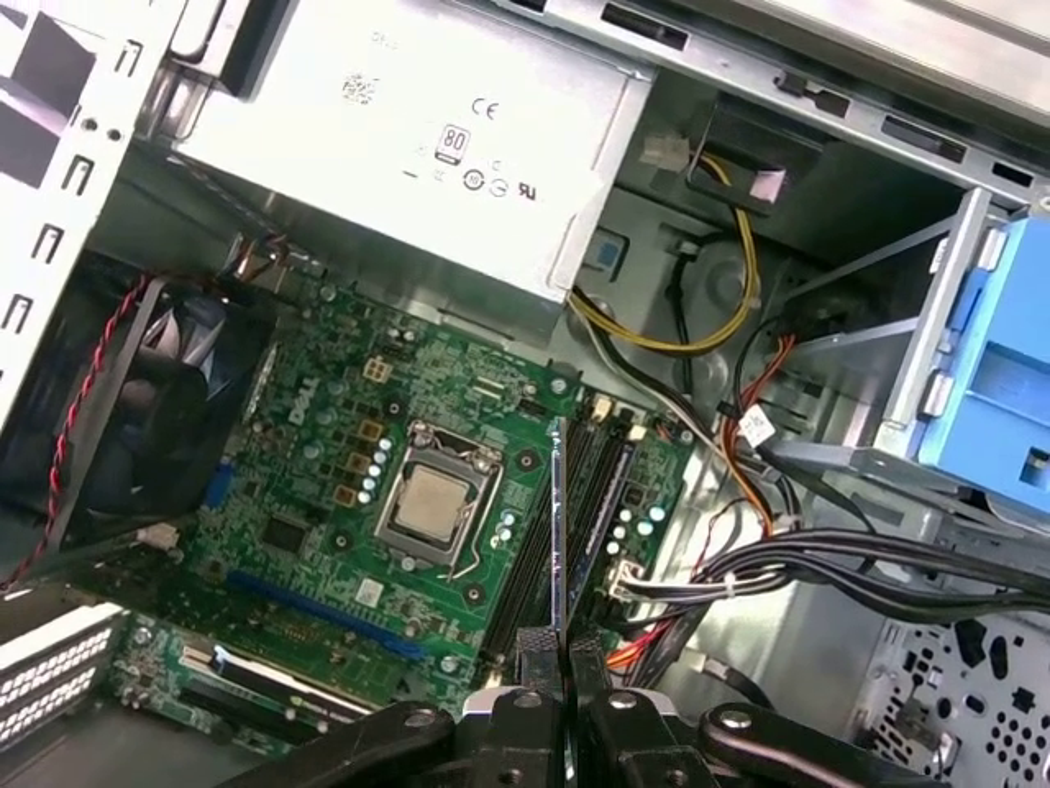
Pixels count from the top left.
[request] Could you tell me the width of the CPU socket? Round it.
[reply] 5 cm
